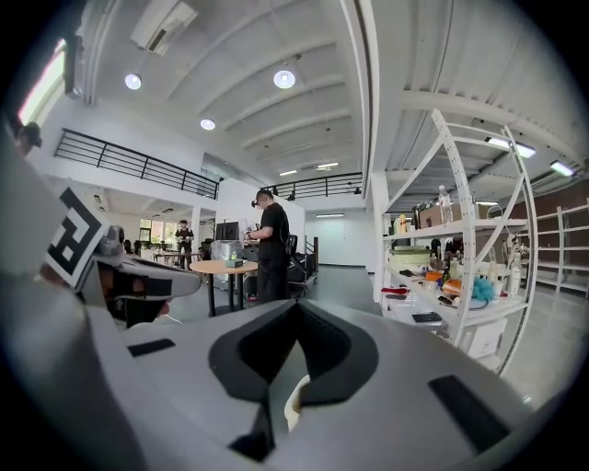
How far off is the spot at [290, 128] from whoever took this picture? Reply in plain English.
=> Along the camera's viewing axis, the spot at [290, 128] is 4.588 m out.
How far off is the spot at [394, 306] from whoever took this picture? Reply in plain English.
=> Along the camera's viewing axis, the spot at [394, 306] is 1.303 m out.
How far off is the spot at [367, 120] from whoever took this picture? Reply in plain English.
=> Along the camera's viewing axis, the spot at [367, 120] is 1.378 m out.
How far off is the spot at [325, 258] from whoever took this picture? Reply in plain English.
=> Along the camera's viewing axis, the spot at [325, 258] is 5.583 m out.
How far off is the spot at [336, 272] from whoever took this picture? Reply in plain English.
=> Along the camera's viewing axis, the spot at [336, 272] is 4.429 m out.
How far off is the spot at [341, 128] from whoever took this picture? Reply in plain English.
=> Along the camera's viewing axis, the spot at [341, 128] is 4.475 m out.
